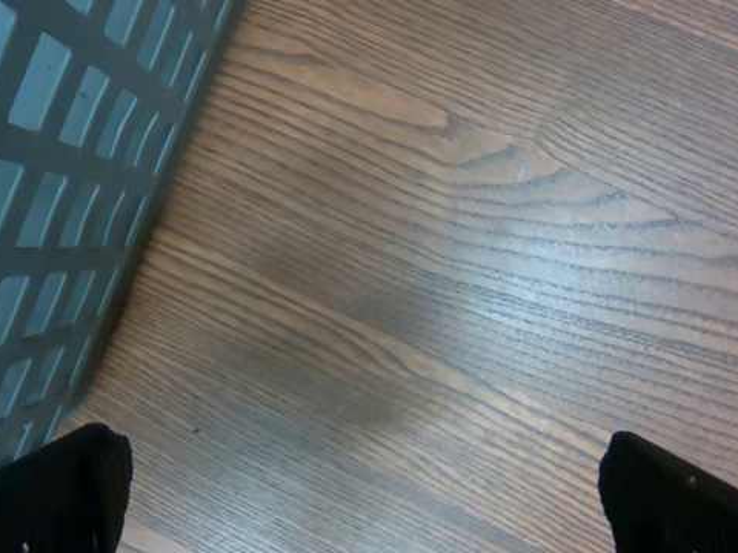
hand lateral shift for the grey plastic basket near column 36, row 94 = 9 centimetres left
TCP to the grey plastic basket along tool axis = 7 centimetres
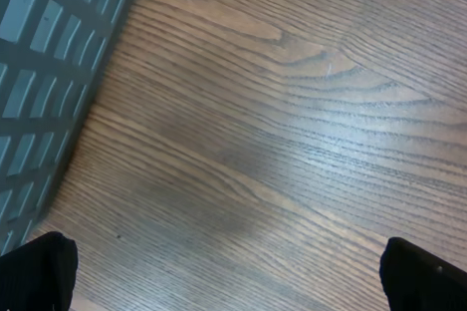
hand lateral shift for the grey plastic basket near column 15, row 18 = 9 centimetres left
TCP to the grey plastic basket along tool axis = 8 centimetres
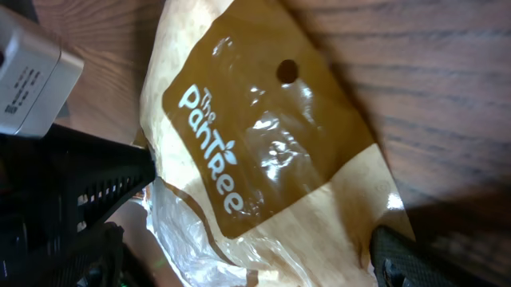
hand lateral shift for the packet = 1 centimetre right
TCP to the packet along tool axis = 2 centimetres
